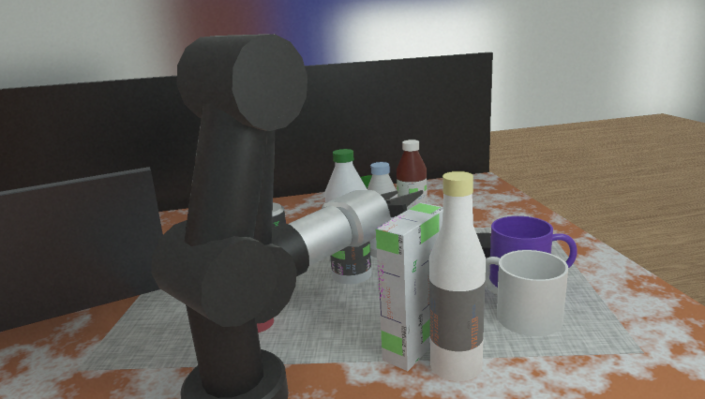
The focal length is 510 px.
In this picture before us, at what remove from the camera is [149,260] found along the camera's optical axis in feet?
2.515

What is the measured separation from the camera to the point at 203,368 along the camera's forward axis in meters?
0.508

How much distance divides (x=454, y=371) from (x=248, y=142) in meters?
0.332

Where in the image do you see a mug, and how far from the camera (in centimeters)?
(530, 297), 61.1 centimeters

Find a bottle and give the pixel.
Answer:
(457, 286)

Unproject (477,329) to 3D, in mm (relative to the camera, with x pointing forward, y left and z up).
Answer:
(545, -136, -141)

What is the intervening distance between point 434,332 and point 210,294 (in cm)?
25.1

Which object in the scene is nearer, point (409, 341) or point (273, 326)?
point (409, 341)

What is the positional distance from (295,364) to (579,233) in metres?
0.575

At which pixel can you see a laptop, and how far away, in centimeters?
[59, 248], 68.9 centimeters

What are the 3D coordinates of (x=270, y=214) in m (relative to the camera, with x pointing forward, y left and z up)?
(0.526, 0.085, -0.016)

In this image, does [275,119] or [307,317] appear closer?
[275,119]

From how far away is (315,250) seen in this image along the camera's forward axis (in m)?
0.584

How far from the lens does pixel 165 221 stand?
1.091 metres

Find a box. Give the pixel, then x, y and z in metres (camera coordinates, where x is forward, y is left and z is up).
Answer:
[406,283], at (0.545, -0.058, -0.091)

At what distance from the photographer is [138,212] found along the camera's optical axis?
0.711 metres

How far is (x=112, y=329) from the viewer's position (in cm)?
70.9

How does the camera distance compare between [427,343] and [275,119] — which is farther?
[427,343]

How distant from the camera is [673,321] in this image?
0.637 meters

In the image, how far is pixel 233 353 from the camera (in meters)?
0.499

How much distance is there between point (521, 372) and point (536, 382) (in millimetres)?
21
